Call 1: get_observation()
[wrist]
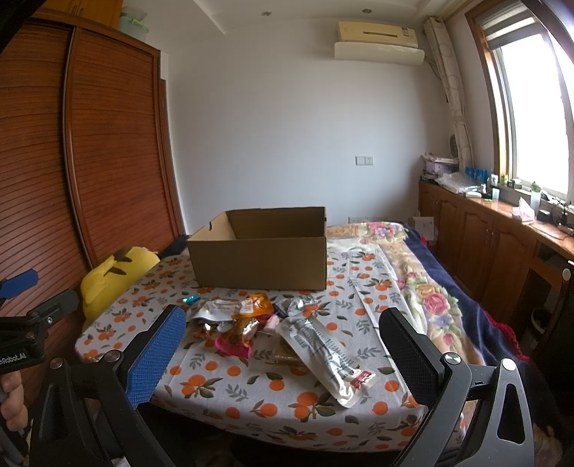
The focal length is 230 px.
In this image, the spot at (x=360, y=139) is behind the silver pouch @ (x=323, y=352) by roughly 1.7 m.
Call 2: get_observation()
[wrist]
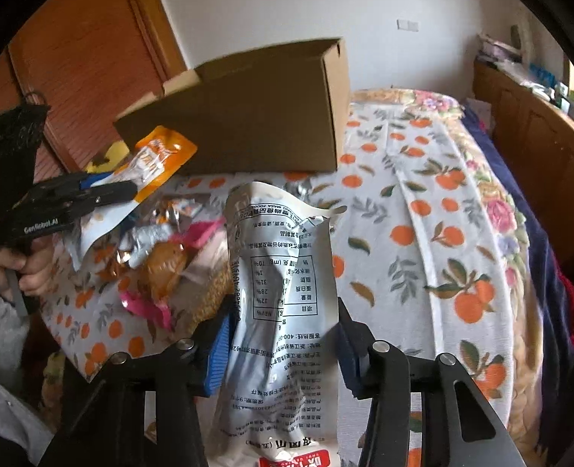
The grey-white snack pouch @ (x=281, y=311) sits 0.1 m from the camera.
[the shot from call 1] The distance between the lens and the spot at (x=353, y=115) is 1.9 m.
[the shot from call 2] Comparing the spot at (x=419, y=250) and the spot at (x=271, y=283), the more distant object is the spot at (x=419, y=250).
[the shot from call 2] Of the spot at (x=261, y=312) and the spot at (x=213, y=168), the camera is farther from the spot at (x=213, y=168).
